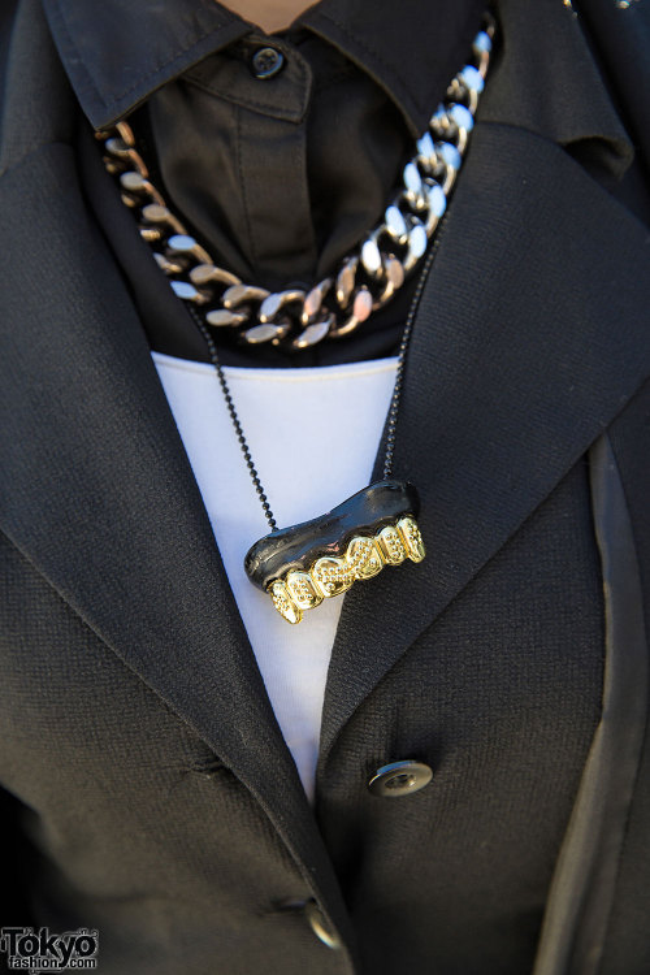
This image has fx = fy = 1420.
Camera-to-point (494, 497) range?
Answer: From the viewpoint of this photo, point (494, 497) is 18.4 in away.
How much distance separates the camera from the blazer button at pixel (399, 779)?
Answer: The z-distance from the camera to the blazer button at pixel (399, 779) is 18.3 in.
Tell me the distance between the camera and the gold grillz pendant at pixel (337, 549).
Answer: The distance between the lens and the gold grillz pendant at pixel (337, 549) is 17.3 in.
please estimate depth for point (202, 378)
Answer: Looking through the camera, point (202, 378) is about 19.7 in away.
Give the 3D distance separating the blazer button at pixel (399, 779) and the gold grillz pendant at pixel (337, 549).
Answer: A straight line from the blazer button at pixel (399, 779) to the gold grillz pendant at pixel (337, 549) would be 3.3 in long.
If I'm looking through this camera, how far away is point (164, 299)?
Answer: From where the picture was taken, point (164, 299) is about 19.6 in away.
